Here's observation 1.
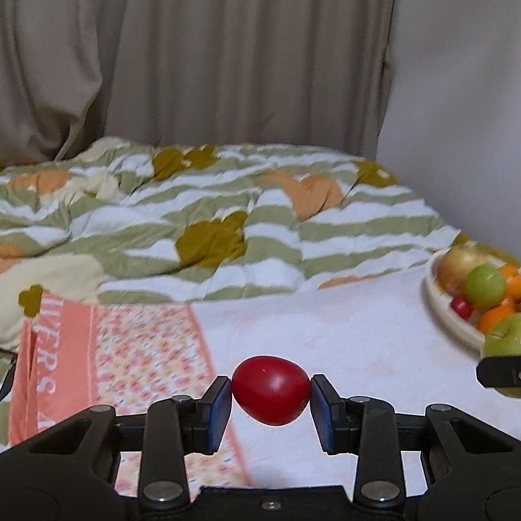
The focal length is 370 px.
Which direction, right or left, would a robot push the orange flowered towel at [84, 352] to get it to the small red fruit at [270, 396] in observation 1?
right

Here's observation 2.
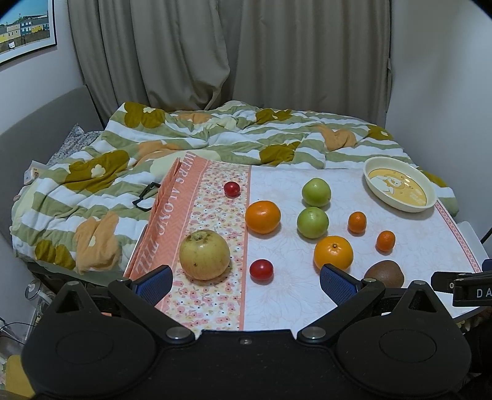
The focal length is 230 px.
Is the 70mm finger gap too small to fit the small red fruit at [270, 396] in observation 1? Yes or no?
no

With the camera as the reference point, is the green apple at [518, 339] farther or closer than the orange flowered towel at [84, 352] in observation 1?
closer

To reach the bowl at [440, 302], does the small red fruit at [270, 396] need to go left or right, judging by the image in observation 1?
right

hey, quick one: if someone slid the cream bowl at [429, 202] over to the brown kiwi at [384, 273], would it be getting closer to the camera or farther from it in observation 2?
closer

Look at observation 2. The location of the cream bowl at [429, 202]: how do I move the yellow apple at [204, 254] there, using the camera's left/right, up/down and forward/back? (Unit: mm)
right: 473mm, up: 81mm and forward: 112mm

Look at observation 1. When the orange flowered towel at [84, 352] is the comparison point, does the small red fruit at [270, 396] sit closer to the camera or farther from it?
closer

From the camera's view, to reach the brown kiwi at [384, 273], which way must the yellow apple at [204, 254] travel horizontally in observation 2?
right

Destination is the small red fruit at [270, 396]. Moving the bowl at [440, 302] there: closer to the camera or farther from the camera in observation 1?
closer

